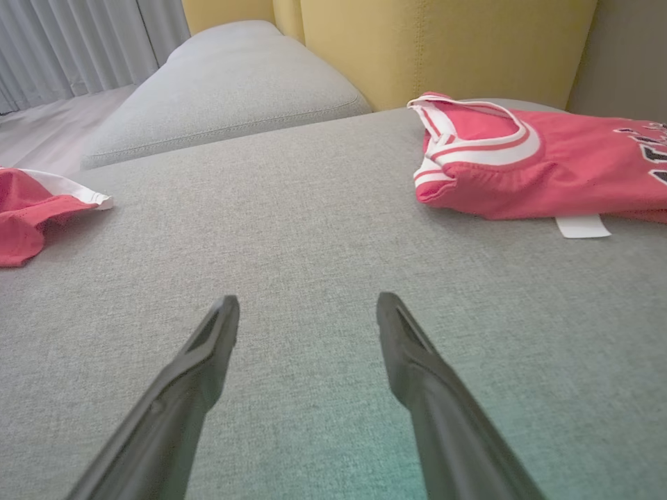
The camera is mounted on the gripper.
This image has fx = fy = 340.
Which object, the seat at (543, 305) or the spot at pixel (442, 35), has more distance to the camera? -> the spot at pixel (442, 35)
Which has the larger depth value, the grey cushion at (233, 77) or the spot at pixel (379, 242)? -> the grey cushion at (233, 77)
How far would I have to move to get from the spot at pixel (466, 426) to the seat at (543, 305) in a straight line? -> 13.5 cm
How far does the spot at pixel (654, 437) lie from the point of view of this shot? -> 12.9 cm
